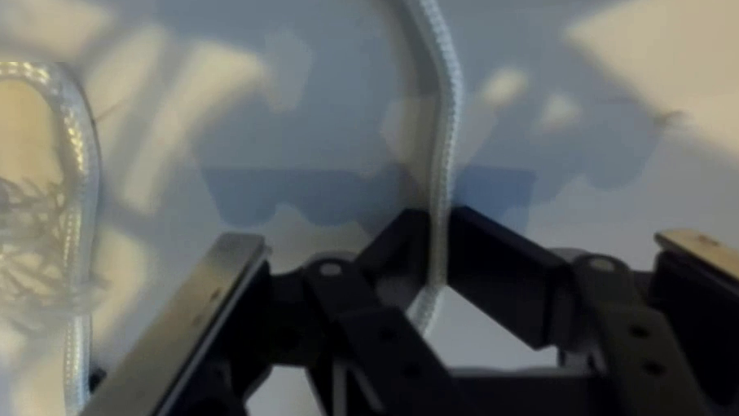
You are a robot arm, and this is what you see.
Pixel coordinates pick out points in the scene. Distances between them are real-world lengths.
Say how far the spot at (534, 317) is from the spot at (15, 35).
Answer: roughly 13.3 centimeters
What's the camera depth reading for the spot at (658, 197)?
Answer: roughly 17.0 centimeters
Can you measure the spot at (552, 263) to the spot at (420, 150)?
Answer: roughly 4.5 centimeters
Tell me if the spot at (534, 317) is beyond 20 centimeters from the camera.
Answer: no
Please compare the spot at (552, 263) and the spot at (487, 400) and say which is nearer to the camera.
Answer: the spot at (487, 400)
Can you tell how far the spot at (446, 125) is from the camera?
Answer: roughly 15.1 centimeters
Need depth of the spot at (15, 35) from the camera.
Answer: roughly 12.9 centimeters
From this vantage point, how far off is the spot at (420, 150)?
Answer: roughly 15.6 centimeters
